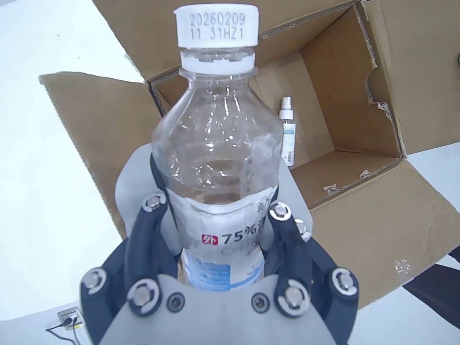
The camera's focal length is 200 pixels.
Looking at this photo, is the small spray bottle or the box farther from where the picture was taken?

Measured from the camera, the farther of the small spray bottle and the box is the small spray bottle.

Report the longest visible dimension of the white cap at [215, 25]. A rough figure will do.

Lengthwise, the white cap at [215, 25] comes in at around 31mm.

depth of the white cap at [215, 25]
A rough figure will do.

The white cap at [215, 25] lies at roughly 69mm from the camera.

